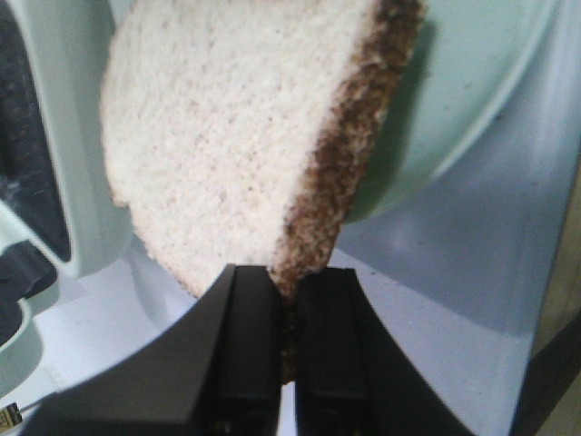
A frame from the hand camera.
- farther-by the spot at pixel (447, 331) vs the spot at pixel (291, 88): 0.04 m
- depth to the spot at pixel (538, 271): 0.13 m
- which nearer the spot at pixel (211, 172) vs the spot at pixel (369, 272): the spot at pixel (211, 172)
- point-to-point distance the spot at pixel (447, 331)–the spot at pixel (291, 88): 0.10 m
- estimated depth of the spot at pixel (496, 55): 0.11 m
